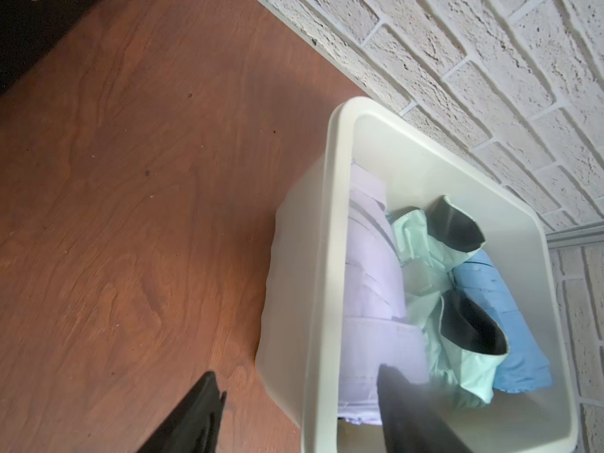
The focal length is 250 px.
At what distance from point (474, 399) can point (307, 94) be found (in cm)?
36.5

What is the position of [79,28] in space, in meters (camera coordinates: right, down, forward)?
(-0.196, -0.163, 0.228)

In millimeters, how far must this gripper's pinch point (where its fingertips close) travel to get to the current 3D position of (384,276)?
86

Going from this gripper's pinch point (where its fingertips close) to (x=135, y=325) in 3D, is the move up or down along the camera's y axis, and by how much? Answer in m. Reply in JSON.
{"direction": "down", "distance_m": 0.021}

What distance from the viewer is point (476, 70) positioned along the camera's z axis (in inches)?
15.70

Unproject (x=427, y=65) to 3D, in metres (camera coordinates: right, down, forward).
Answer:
(0.198, -0.238, 0.405)

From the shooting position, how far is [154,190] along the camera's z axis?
0.229 meters

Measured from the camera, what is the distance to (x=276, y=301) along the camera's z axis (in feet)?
0.699

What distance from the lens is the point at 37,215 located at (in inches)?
7.36

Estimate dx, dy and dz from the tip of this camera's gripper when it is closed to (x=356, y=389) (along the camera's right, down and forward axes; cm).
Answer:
(2.8, 2.6, 3.5)

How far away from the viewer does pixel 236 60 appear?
0.306 m

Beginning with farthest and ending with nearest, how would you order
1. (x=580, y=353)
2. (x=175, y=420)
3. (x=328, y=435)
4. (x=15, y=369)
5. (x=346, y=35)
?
(x=580, y=353)
(x=346, y=35)
(x=15, y=369)
(x=328, y=435)
(x=175, y=420)

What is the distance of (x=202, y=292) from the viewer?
9.06 inches

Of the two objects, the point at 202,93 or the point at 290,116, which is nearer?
the point at 202,93

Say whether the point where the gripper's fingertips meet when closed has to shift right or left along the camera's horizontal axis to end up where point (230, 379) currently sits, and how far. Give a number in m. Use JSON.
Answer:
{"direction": "left", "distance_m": 0.064}

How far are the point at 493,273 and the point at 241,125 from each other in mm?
298

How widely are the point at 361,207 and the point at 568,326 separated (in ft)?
2.641

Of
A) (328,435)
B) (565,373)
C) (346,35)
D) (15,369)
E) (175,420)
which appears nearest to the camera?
(175,420)

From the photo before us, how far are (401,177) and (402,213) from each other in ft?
0.205

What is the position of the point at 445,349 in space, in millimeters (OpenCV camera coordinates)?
(116, 93, 202)

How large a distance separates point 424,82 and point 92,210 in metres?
0.483

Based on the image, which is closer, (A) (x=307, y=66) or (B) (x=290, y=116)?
(B) (x=290, y=116)

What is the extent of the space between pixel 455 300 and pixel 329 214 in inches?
7.09

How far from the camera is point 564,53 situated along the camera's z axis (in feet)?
1.174

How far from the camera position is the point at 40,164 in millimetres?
194

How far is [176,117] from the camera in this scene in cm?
25.4
